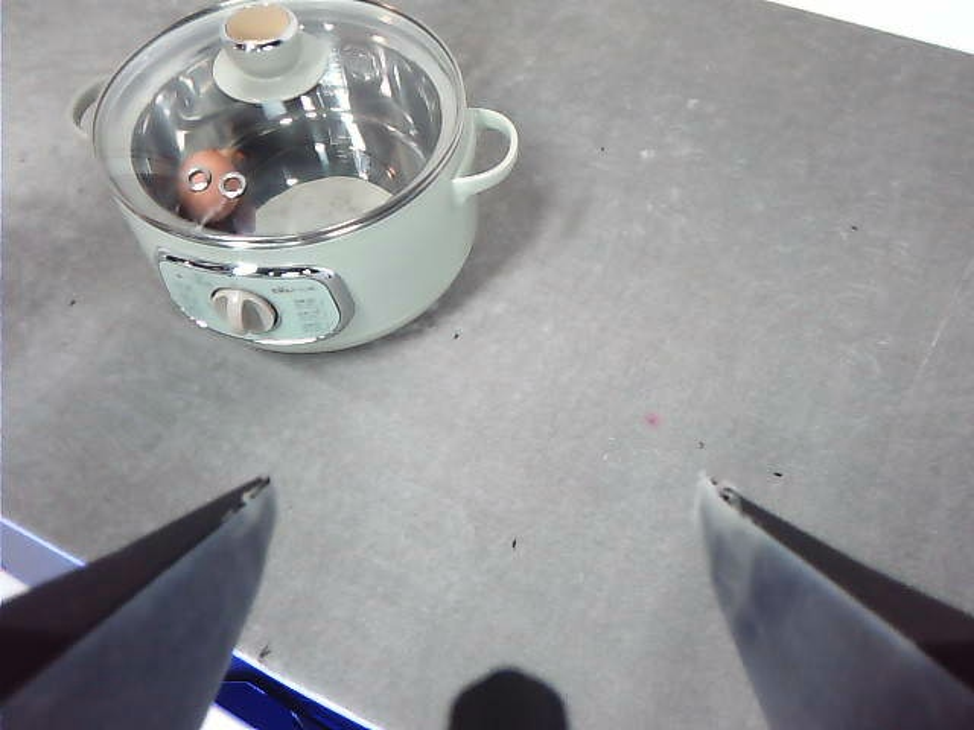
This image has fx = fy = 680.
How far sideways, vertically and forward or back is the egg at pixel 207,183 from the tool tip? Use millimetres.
208 left; 13 up; 394 forward
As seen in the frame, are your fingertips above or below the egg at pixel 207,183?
below
